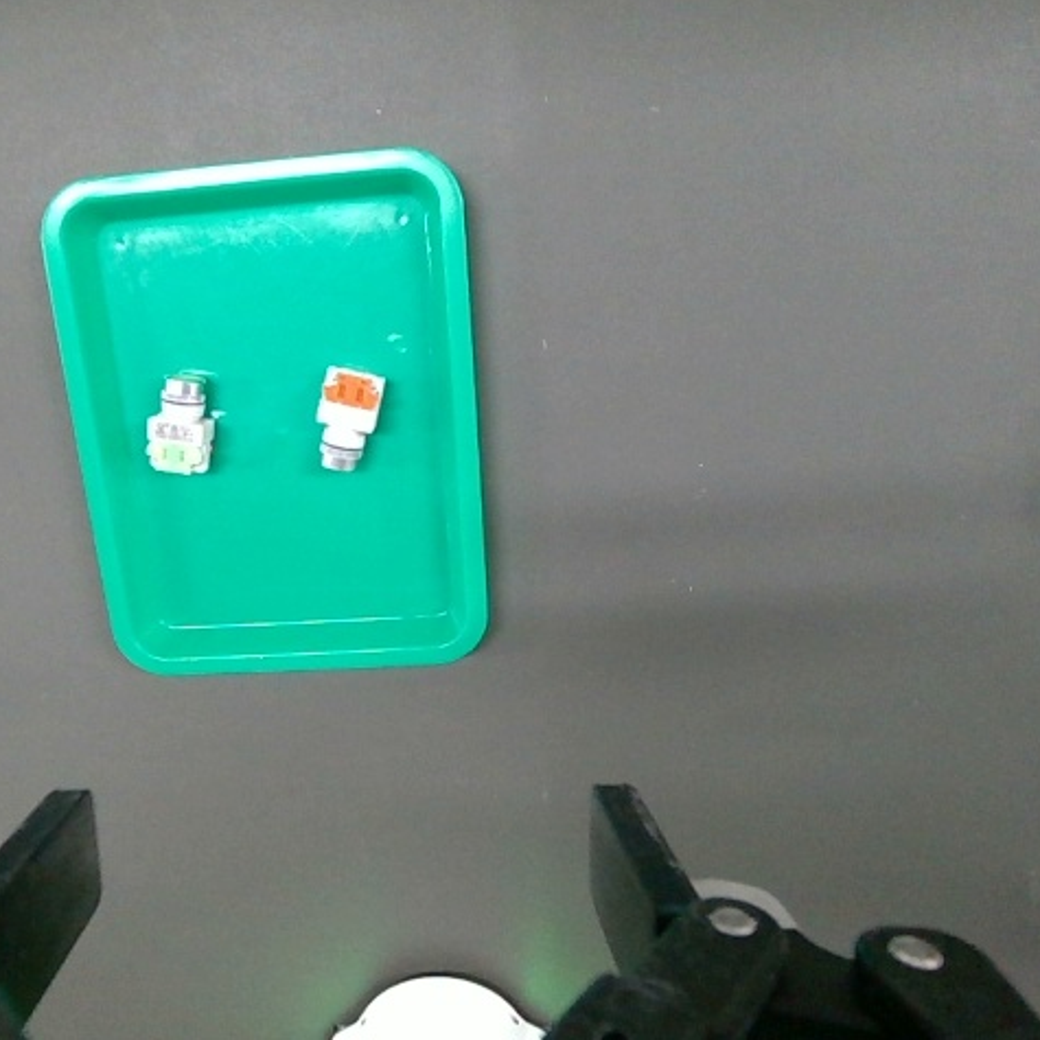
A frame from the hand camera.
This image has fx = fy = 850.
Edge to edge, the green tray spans 264 mm.
